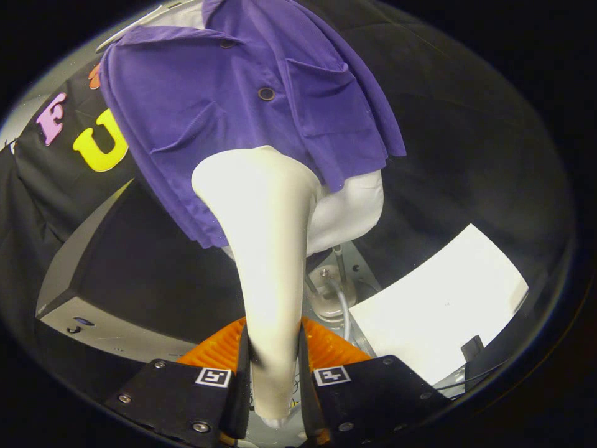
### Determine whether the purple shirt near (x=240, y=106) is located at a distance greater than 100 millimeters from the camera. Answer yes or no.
yes

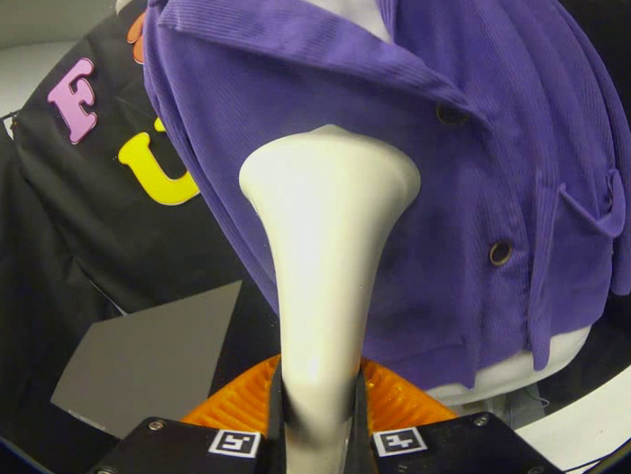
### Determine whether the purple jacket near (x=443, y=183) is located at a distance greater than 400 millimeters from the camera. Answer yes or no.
no

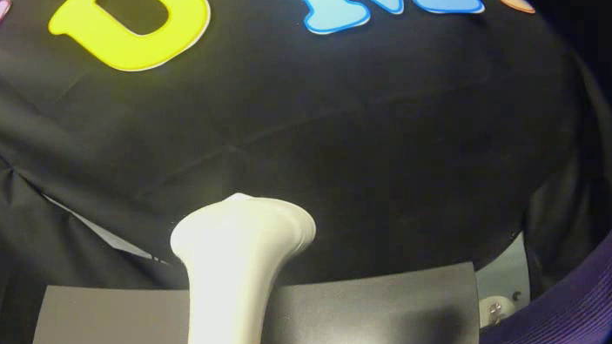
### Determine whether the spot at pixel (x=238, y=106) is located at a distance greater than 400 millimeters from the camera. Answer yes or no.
yes

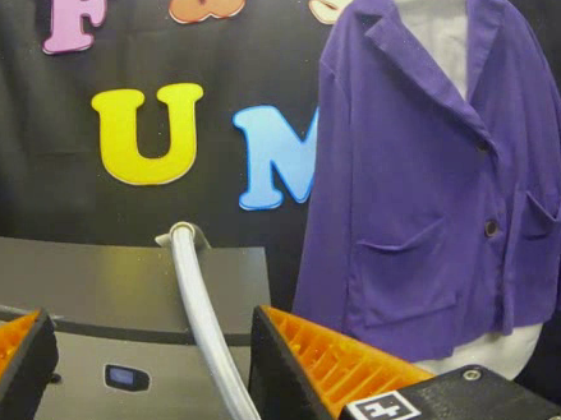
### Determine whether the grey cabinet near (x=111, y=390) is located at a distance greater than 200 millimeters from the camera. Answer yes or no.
yes

